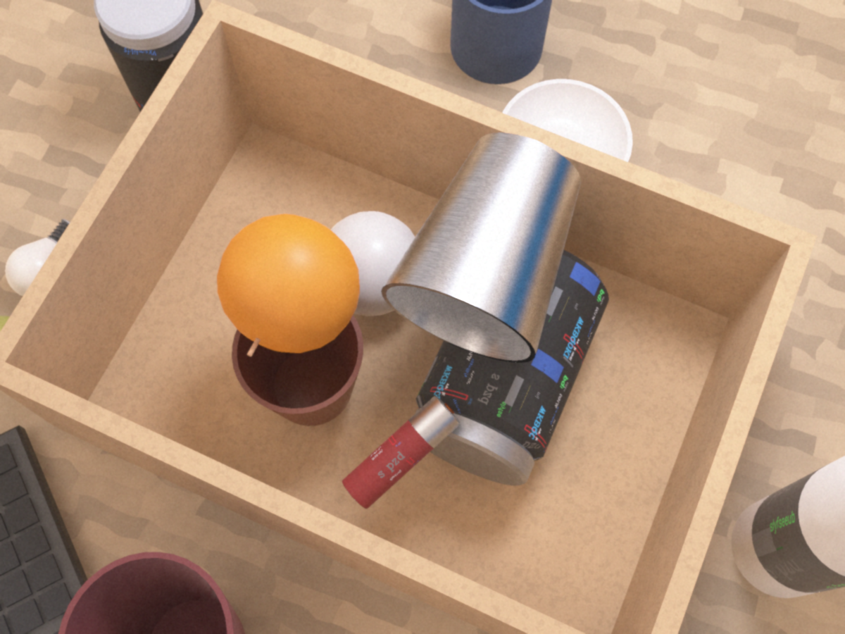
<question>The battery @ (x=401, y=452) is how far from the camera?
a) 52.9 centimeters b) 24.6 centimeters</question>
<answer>a) 52.9 centimeters</answer>
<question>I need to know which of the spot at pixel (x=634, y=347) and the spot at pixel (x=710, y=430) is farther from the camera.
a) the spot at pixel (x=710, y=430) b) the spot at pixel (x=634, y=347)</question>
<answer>b) the spot at pixel (x=634, y=347)</answer>
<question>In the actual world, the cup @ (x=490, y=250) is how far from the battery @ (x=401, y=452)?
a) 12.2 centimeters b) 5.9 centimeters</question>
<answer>a) 12.2 centimeters</answer>
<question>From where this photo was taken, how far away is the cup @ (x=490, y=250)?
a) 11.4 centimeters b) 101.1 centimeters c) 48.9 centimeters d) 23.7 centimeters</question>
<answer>c) 48.9 centimeters</answer>
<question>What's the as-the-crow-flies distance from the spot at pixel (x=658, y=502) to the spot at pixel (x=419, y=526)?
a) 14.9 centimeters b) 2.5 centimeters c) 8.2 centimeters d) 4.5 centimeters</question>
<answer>a) 14.9 centimeters</answer>
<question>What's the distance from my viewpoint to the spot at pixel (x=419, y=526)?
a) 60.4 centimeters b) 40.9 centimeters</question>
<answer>a) 60.4 centimeters</answer>
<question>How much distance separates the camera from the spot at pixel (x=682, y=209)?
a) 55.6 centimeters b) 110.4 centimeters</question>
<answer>a) 55.6 centimeters</answer>
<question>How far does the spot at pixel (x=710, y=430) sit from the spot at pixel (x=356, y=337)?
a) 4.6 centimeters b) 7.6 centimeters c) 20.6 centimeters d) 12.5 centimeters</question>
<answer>c) 20.6 centimeters</answer>
